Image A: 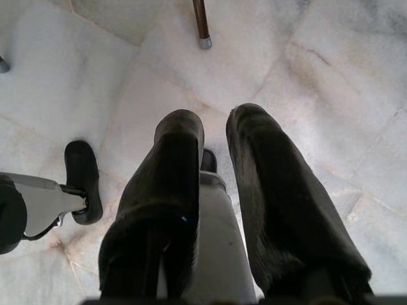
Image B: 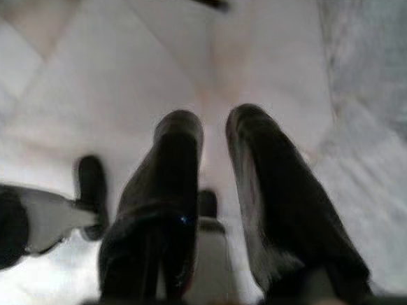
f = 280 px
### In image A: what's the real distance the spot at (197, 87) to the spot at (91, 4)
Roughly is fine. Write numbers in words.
Three hundred seven millimetres.

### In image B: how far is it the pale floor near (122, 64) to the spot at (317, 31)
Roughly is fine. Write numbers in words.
Four hundred sixty-six millimetres.

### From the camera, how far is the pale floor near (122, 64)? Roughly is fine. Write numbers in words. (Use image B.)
Six hundred fifty millimetres.

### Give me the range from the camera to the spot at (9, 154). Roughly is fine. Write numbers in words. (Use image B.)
Six hundred sixty-four millimetres.

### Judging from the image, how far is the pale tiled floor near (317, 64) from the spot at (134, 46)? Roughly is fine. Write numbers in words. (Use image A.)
Four hundred fifteen millimetres.

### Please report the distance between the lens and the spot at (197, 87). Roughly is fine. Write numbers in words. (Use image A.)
Six hundred thirty-seven millimetres.

